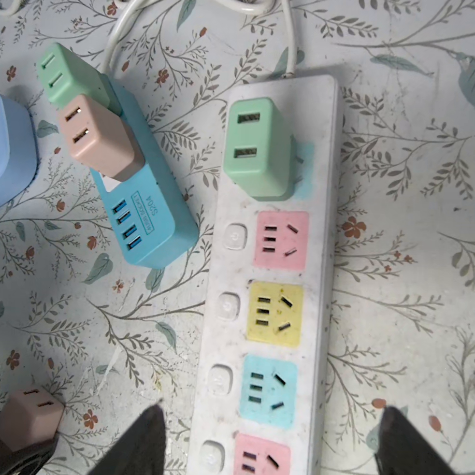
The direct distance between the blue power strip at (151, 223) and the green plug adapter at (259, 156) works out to 112 mm.
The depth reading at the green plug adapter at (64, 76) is 221 mm.
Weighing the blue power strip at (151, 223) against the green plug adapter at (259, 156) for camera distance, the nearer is the green plug adapter.
